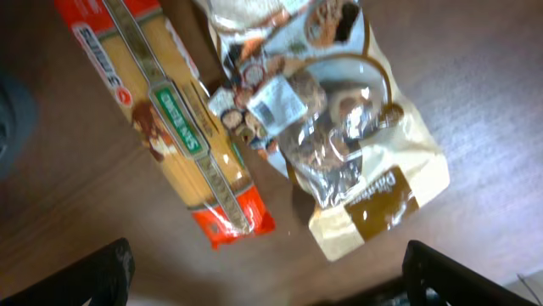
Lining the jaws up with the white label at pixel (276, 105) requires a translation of 5 millimetres to the right and 5 millimetres up.
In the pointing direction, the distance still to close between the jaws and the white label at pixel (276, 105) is 175 millimetres.
